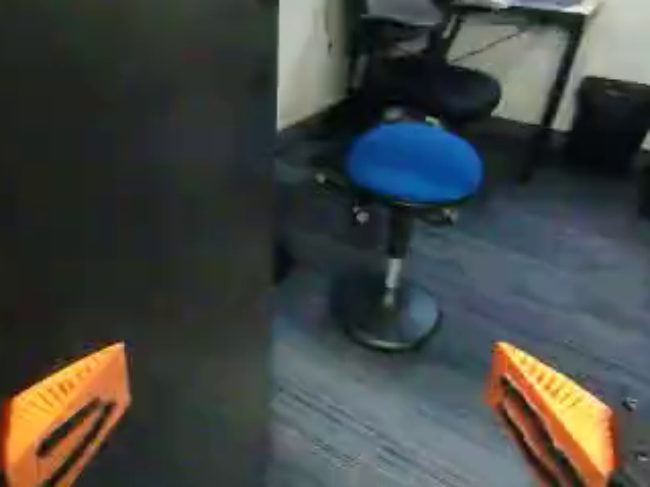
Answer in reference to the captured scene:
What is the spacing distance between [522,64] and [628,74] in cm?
50.4

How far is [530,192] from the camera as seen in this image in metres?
2.32

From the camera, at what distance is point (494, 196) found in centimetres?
226.4

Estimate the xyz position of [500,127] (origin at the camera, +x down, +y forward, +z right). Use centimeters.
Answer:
(-67.9, 290.5, 101.3)

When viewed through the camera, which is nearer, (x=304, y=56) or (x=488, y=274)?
(x=488, y=274)

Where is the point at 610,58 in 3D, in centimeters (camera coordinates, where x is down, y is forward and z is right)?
(-92.4, 249.7, 141.1)

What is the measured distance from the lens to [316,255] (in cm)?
176.7

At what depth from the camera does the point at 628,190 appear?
7.888 feet

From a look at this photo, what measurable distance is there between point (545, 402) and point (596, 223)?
7.385ft

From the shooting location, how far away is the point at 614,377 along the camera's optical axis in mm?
1386

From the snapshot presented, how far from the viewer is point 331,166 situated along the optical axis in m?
2.40

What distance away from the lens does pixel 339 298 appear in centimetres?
149.0

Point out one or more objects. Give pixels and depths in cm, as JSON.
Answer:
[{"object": "blue stool", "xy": [414, 166], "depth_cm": 118.0}]

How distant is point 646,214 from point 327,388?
1.76 metres

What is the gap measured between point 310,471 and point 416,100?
1287 mm

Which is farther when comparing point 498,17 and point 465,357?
point 498,17

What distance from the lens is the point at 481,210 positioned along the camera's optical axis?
84.37 inches

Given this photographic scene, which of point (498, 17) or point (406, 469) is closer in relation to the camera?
point (406, 469)
